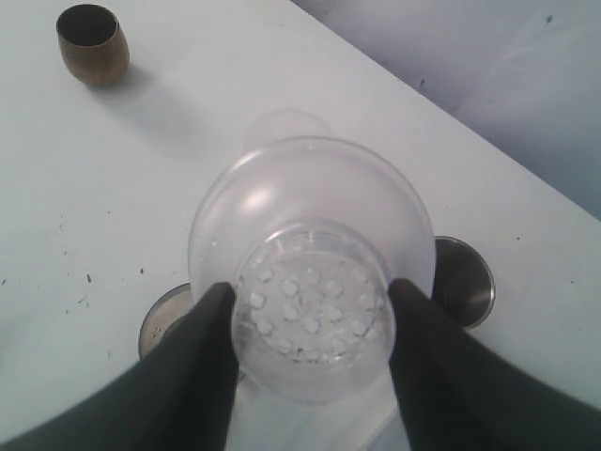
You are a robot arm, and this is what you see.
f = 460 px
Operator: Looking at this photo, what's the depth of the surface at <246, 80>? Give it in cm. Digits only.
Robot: 63.0
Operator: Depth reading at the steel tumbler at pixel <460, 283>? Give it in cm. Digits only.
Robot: 46.9
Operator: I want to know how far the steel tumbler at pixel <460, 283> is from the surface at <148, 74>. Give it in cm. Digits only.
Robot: 45.5
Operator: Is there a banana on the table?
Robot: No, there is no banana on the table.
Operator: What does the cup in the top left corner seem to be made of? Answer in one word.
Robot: Metal
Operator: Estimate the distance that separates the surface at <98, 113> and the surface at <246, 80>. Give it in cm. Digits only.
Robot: 19.3
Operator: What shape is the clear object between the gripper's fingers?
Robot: Rounded, like a dome
